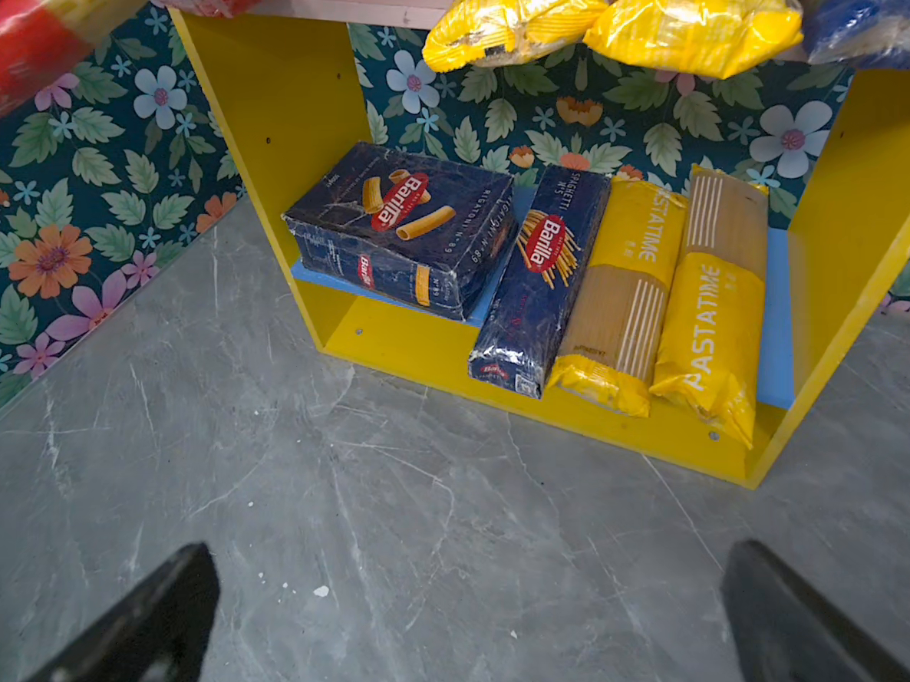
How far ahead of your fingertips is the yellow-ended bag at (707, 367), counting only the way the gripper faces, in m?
0.244 m
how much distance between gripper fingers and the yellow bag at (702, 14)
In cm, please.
21.4 cm
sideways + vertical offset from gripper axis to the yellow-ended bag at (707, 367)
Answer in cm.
17.8 cm to the right / 14.1 cm down
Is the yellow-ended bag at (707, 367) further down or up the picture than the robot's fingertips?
up
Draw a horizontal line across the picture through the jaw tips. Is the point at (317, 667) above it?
no
